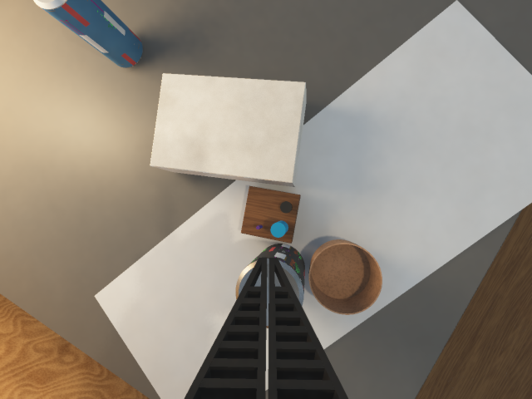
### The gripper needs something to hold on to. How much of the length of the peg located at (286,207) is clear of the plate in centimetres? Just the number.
0.9

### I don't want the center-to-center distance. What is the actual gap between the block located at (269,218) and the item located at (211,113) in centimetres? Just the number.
0.8

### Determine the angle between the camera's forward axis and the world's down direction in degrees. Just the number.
9

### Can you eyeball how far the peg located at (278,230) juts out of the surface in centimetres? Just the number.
4.2

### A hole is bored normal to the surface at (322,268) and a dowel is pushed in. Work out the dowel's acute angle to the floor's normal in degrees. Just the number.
0

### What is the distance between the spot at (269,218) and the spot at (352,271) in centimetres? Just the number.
13.0

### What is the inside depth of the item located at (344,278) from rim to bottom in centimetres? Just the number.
4.6

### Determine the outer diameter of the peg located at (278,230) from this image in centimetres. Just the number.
1.7

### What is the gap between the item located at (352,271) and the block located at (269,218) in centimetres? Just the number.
3.2

